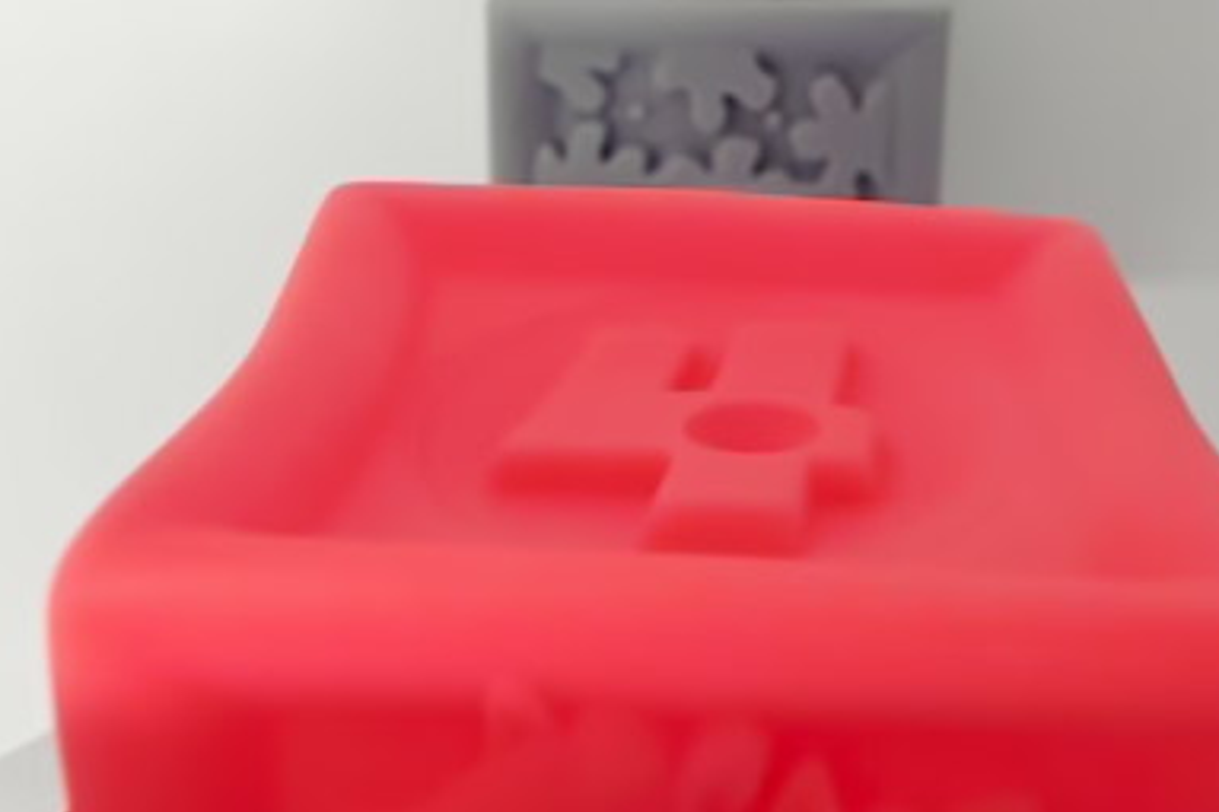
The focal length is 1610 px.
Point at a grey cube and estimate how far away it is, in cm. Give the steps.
Position in the image: (660, 58)
Edges: (492, 52), (943, 73)
Span in pixels = √((943 − 492)² + (73 − 52)²) = 451 px
Physical span ≈ 5.3 cm
Depth = focal length × physical span / span in pixels = 1610 × 5.3 / 451 = 18.9 cm
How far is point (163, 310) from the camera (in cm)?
25.2
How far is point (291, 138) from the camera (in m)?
0.243
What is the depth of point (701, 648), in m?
0.068
